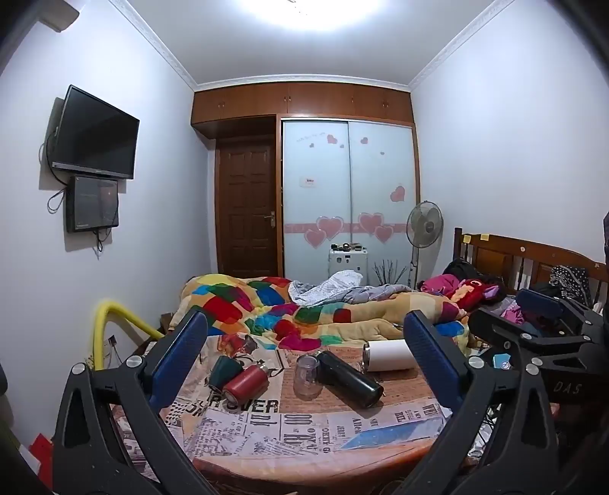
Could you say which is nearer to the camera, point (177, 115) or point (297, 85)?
point (177, 115)

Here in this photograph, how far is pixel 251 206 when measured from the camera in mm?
2991

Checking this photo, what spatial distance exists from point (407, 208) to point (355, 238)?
0.69 metres

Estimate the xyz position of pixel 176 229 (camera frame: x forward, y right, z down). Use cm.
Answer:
(208.6, -129.0, -16.3)

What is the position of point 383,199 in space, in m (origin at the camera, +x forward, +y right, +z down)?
(2.393, 0.841, -0.491)

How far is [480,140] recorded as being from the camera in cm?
124.9

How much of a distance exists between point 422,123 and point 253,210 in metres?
2.34

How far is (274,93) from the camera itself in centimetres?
218.0

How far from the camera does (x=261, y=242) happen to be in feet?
10.03

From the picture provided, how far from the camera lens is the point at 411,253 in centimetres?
243.8

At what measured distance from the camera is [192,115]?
2180 millimetres

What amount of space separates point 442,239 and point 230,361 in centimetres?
212.8

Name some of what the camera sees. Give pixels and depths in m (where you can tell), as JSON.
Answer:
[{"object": "white tumbler", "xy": [388, 355], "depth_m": 0.514}, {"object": "dark green cup", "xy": [225, 371], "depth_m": 0.481}, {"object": "newspaper-print cloth", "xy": [267, 427], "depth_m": 0.375}, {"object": "multicoloured quilt", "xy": [305, 308], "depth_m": 1.112}, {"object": "clear glass", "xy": [306, 375]}, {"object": "yellow padded rail", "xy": [99, 333]}]

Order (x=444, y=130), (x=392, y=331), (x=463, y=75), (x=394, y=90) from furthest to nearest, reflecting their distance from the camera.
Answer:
(x=394, y=90)
(x=444, y=130)
(x=463, y=75)
(x=392, y=331)

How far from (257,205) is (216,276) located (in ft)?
6.14

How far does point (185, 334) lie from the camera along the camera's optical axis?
0.291 feet

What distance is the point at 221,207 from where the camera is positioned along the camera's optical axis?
2.98 meters
